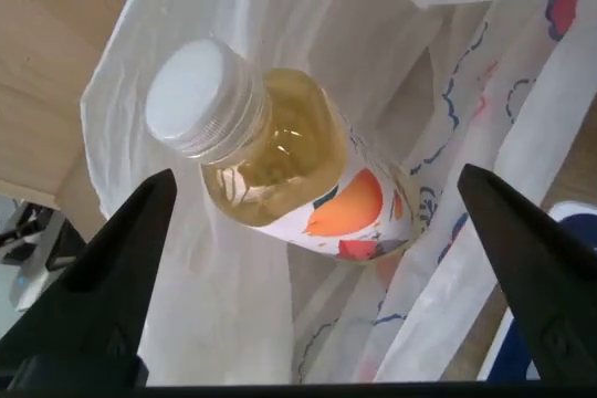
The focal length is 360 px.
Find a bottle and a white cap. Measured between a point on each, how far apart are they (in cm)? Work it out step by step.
Bottle: at (296, 180), depth ≈ 14.1 cm
White cap: at (206, 101), depth ≈ 11.3 cm
Difference across the image ≈ 3.8 cm
Depth difference = 14.1 − 11.3 = 2.8 cm
Total distance = √(difference across the image² + depth difference²) = √(3.8² + 2.8²) = 4.7 cm
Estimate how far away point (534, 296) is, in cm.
8.3
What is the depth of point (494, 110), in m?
0.161
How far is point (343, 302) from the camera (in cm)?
22.4
